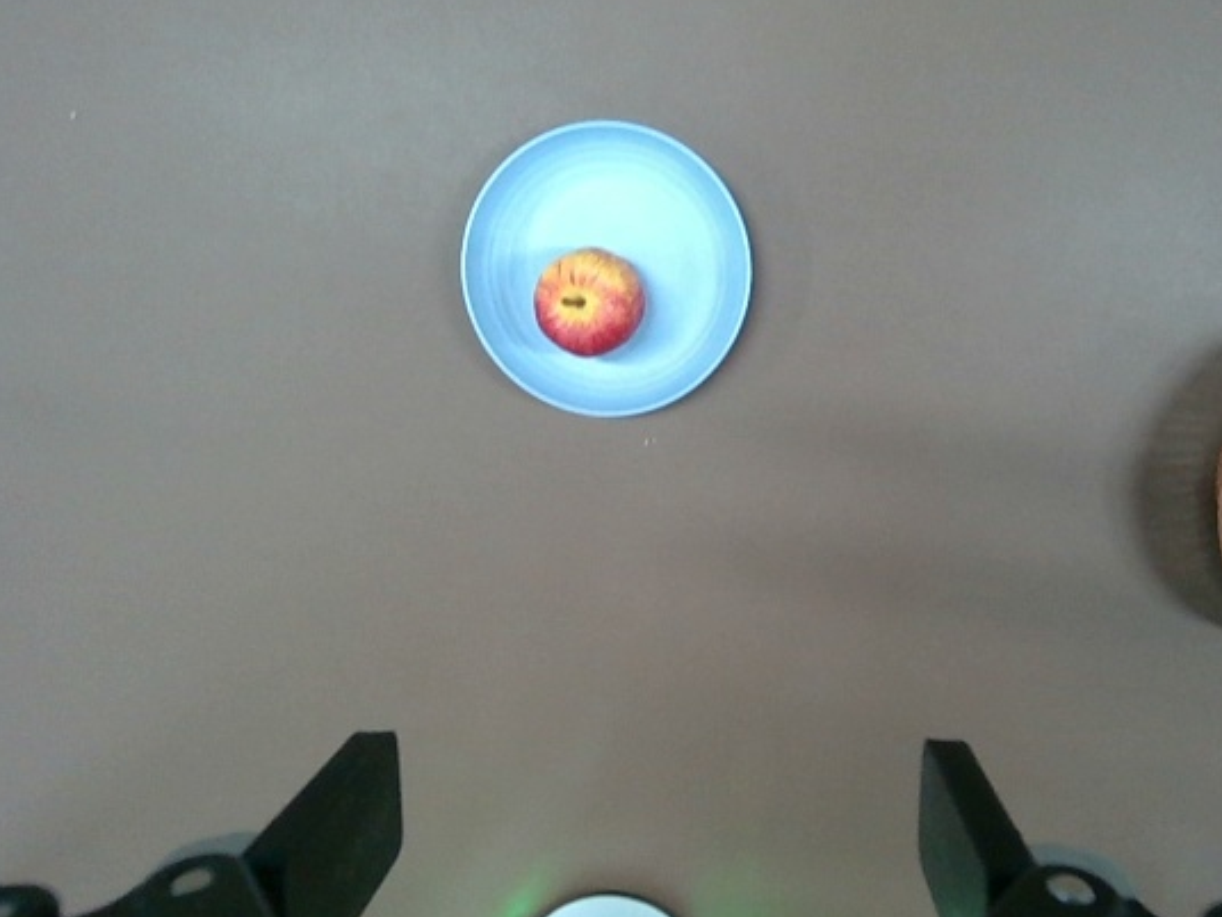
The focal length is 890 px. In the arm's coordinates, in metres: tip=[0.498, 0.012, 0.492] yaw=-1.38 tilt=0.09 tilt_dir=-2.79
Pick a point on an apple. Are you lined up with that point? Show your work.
Apple: pixel (587, 297)
Going straight down, the gripper lands at: (695, 422)
Error right in the image ≈ -0.067 m
Error up in the image ≈ 0.091 m
Image right, in the arm's axes = (cos(yaw), sin(yaw)) = (cos(-1.38), sin(-1.38)) = (0.190, -0.982)
Image up, in the arm's axes = (-sin(yaw), cos(yaw)) = (0.982, 0.190)
Move = error right · image right + error up · image up = -0.067 · (0.190, -0.982) + 0.091 · (0.982, 0.190) = (0.077, 0.083) m
Target = tip + move = (0.498, 0.012) + (0.077, 0.083) = (0.575, 0.095) m
Distance to move = √(0.077² + 0.083²) = 0.113 m
Lined up (within 0.02 m)? 0.113 ≥ 0.02, so no
